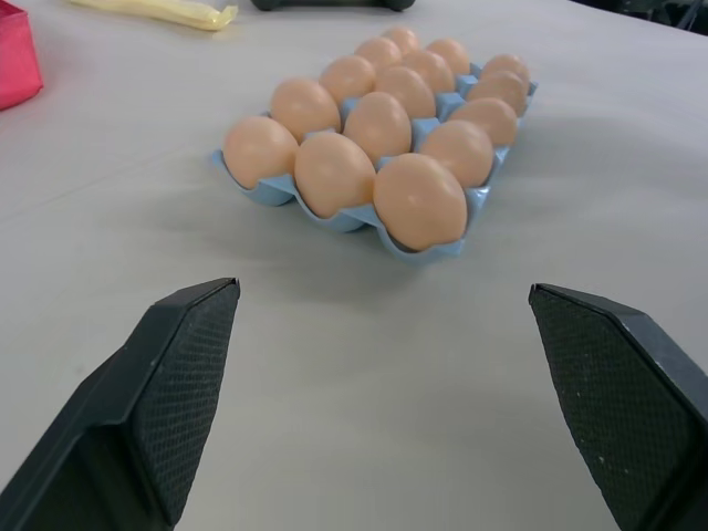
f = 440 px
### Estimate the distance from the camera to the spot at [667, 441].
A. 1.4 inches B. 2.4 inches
B

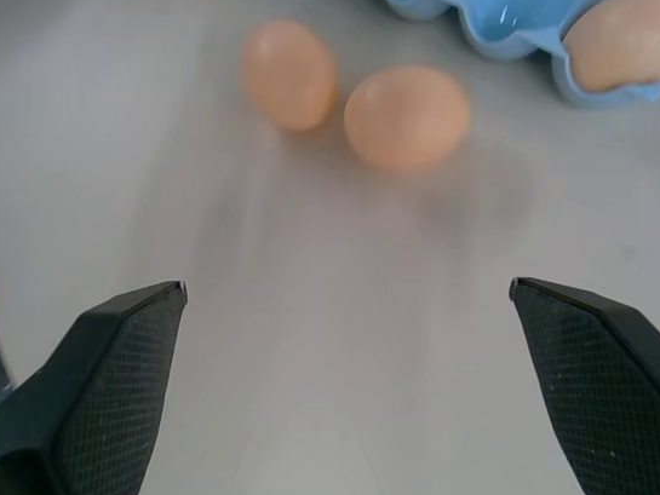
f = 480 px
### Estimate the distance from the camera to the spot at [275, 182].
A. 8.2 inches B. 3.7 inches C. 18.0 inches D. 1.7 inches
A

